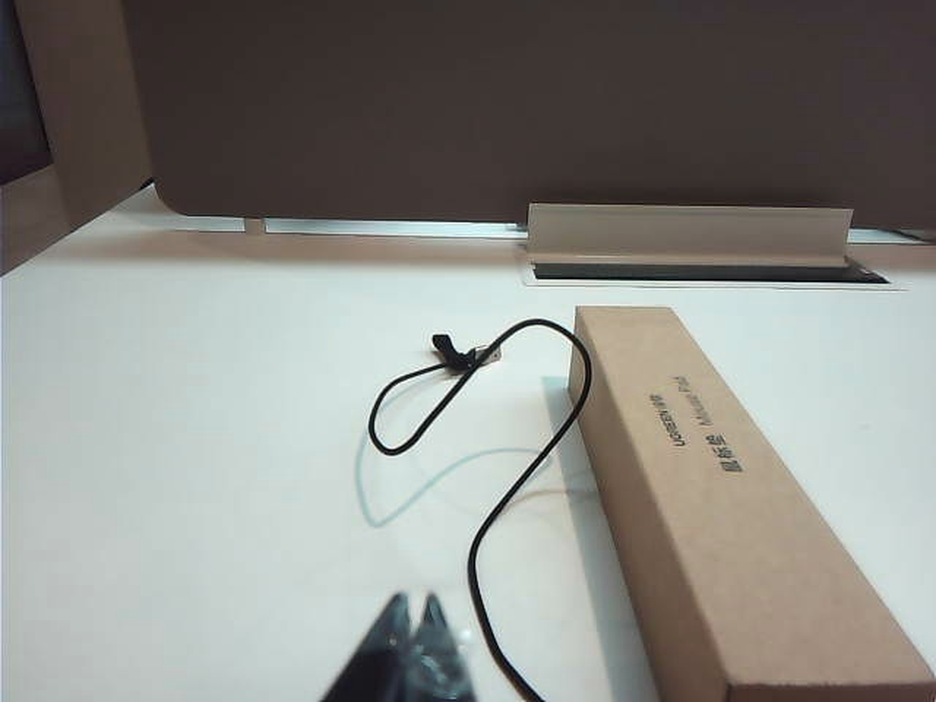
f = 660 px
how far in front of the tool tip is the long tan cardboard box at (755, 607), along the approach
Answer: 9.1cm
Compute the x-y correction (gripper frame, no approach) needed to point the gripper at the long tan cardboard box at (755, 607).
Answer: right: 10.1cm and down: 10.4cm
